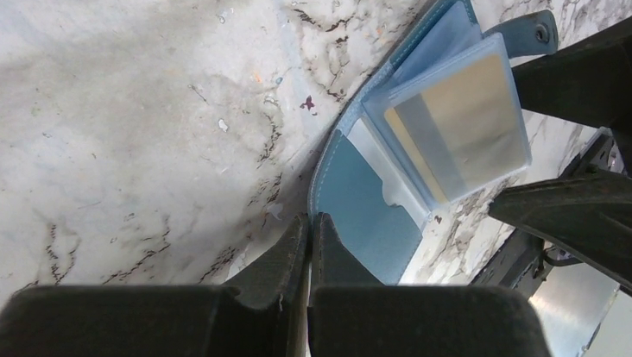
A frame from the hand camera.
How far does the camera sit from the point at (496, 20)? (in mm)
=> 227
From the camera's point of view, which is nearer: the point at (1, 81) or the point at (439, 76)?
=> point at (1, 81)
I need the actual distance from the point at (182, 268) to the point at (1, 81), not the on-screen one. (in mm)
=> 78
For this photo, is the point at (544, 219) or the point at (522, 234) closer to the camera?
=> point at (544, 219)
